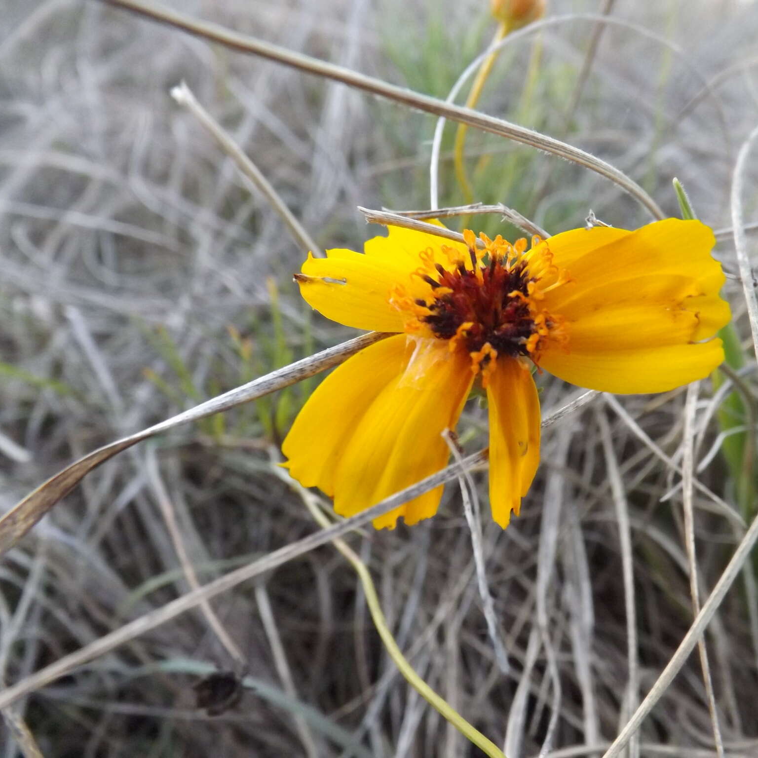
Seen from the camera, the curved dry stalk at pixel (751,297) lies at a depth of 8.2 cm.
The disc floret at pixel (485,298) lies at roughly 7.9 cm from the camera.
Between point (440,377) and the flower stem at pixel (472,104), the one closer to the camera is point (440,377).
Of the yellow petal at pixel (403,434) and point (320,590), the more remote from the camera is point (320,590).
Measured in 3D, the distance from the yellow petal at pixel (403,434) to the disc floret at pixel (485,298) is 1.4 cm.
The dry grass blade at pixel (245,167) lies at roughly 9.5 cm from the camera.
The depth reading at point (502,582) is 12.1 cm.
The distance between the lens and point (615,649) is 11.4 cm.
